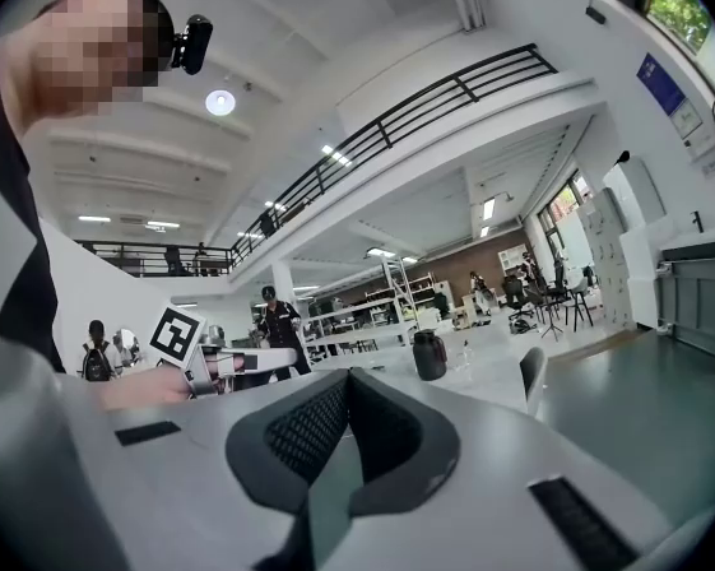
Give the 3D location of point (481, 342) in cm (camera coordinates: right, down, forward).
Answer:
(74.5, 34.8, 104.2)

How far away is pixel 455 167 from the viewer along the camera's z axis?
1.823 m

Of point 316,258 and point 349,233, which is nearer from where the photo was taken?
point 349,233

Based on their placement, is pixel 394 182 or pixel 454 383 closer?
pixel 454 383

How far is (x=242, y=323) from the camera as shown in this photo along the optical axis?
5717mm

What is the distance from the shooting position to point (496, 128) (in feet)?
4.512

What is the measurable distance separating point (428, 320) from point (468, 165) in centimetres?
227.7

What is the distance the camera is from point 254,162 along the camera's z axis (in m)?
3.950

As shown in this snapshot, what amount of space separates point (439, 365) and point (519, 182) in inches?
172.86

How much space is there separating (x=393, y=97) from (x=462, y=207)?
2.576m

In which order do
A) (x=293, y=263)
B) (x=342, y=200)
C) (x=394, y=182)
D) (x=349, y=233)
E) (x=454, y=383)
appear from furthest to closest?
(x=293, y=263) → (x=349, y=233) → (x=342, y=200) → (x=394, y=182) → (x=454, y=383)

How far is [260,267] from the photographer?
372.7 cm

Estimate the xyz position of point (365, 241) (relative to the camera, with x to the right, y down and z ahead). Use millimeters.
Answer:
(182, -1021, 4401)

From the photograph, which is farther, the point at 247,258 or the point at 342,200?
the point at 247,258

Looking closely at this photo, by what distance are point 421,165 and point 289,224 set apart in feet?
7.140

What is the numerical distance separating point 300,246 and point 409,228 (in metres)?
2.625

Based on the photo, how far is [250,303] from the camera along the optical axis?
6.074m

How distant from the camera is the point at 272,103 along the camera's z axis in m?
3.276

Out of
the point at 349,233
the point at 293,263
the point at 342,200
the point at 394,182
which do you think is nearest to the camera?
the point at 394,182

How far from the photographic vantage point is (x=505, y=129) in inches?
52.31

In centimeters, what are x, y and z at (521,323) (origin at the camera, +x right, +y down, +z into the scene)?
(326.0, 78.0, 317.1)

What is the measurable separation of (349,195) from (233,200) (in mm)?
4213

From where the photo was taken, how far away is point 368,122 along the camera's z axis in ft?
7.595
